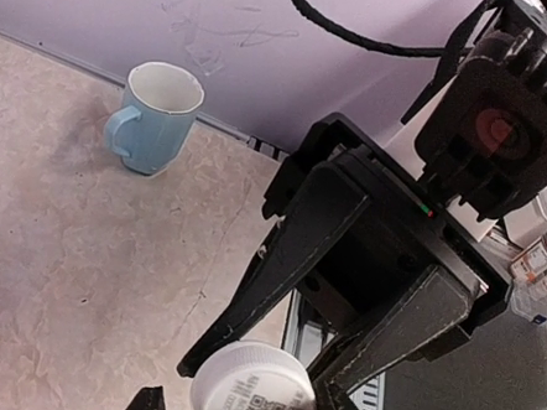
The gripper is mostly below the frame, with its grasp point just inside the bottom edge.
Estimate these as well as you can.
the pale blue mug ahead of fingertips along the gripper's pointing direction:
36.0cm
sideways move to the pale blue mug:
left 8.9cm
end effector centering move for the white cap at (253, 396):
right 0.3cm and up 0.6cm
